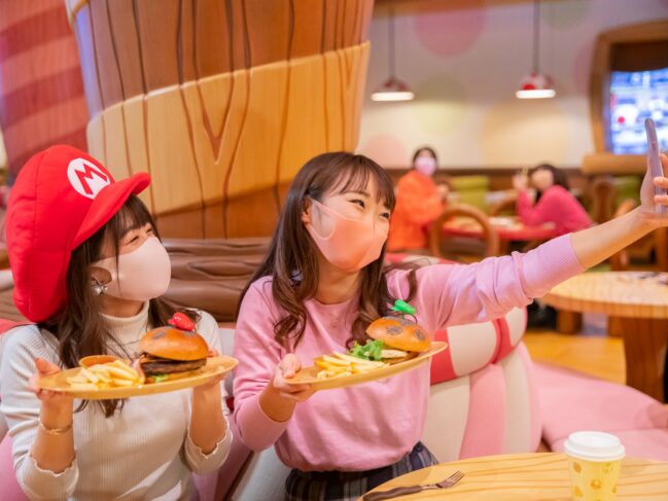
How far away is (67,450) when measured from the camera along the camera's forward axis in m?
1.39

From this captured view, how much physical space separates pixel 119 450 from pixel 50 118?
2240 mm

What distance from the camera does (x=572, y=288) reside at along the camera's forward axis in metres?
3.86

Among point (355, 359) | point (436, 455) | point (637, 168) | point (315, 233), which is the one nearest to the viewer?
point (355, 359)

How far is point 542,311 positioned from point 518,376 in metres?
4.30

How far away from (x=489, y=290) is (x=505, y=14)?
10897mm

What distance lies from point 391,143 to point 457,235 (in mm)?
6254

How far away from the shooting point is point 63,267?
1.48 metres

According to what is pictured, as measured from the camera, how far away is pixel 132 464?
1593 millimetres

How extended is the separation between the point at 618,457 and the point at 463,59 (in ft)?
37.8

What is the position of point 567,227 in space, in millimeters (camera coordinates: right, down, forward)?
(1877, -182, 6421)

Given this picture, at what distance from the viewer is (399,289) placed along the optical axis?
1.82 meters

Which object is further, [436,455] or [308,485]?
[436,455]

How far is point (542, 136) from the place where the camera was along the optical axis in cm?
1180

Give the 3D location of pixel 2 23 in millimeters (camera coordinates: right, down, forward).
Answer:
(-1451, -996, 3474)

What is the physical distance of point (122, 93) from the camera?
2.34m

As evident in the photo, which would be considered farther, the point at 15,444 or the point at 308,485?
the point at 308,485

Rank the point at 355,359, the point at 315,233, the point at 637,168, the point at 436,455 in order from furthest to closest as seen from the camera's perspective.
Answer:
the point at 637,168 > the point at 436,455 > the point at 315,233 > the point at 355,359

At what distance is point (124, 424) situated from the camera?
158cm

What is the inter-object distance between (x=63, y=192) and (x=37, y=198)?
0.15ft

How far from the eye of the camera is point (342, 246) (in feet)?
5.34

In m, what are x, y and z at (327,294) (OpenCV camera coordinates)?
(-0.01, 0.10, 1.75)

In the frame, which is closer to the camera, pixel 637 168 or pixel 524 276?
pixel 524 276
